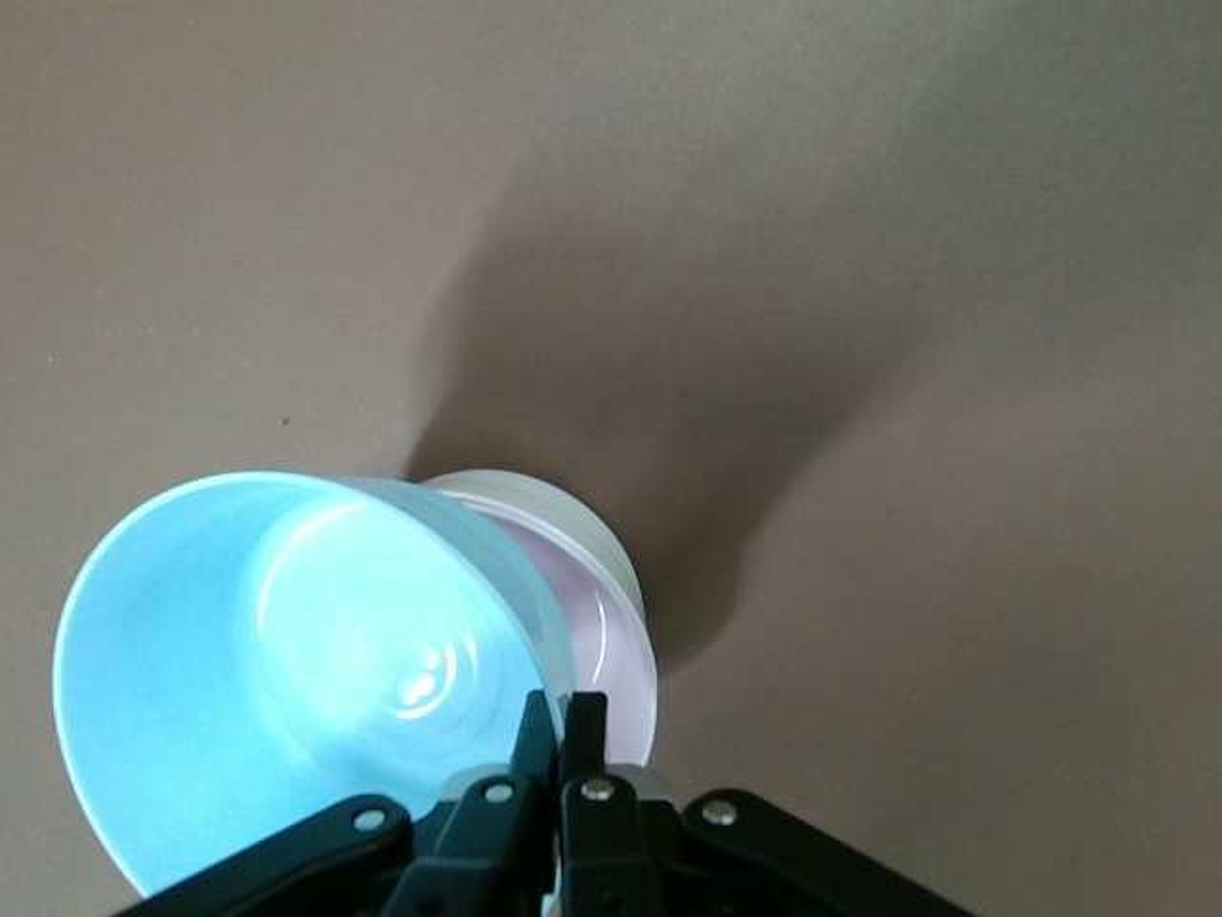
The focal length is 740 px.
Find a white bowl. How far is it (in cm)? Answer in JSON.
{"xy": [526, 497], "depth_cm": 22.7}
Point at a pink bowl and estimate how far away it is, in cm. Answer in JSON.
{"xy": [615, 652], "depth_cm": 22.9}
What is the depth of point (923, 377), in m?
0.209
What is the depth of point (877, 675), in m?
0.244
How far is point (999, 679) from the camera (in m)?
0.236
